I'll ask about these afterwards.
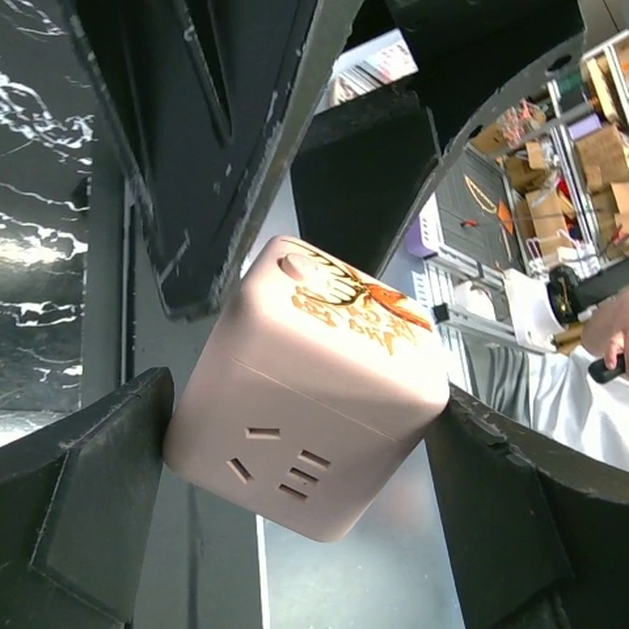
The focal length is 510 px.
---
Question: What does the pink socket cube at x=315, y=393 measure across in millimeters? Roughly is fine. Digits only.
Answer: 55

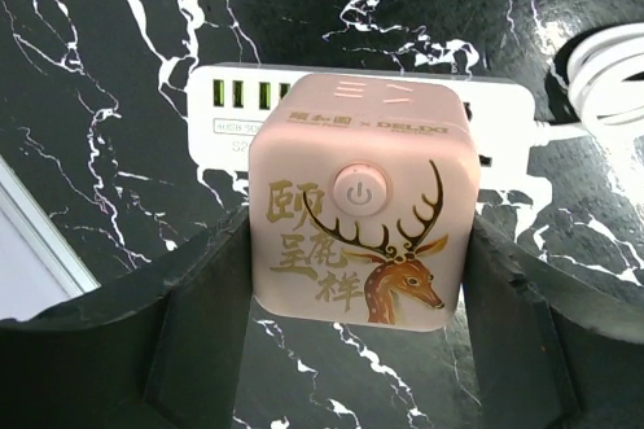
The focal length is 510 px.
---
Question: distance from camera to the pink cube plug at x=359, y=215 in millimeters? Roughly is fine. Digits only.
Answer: 122

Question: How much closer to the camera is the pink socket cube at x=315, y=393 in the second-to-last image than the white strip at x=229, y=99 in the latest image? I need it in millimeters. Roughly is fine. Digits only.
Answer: 117

